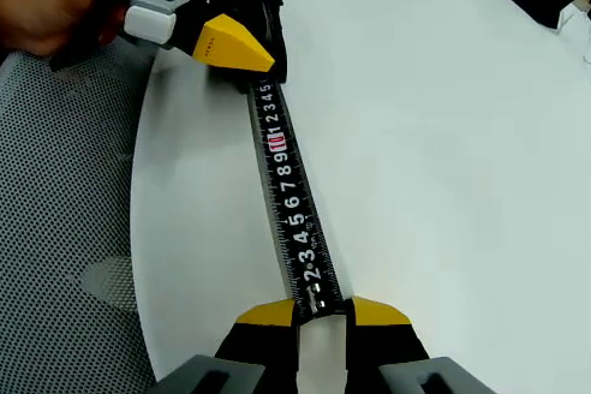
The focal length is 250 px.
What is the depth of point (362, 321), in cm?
8.3
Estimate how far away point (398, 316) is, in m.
0.08
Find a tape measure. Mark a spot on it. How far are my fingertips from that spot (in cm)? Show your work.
Where the fingertips would meet: at (330, 288), depth ≈ 12.5 cm
Tape measure: at (298, 234), depth ≈ 12.1 cm
Ahead = object depth - fingertip depth = 12.1 - 12.5 = -0.4 cm
Right of the fingertips ≈ -1.6 cm
Down from the fingertips ≈ -3.2 cm
Straight-line distance = sqrt(ahead^2 + right^2 + down^2) = sqrt((-0.4)^2 + (-1.6)^2 + (-3.2)^2) = 3.6 cm
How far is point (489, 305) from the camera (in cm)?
11.9
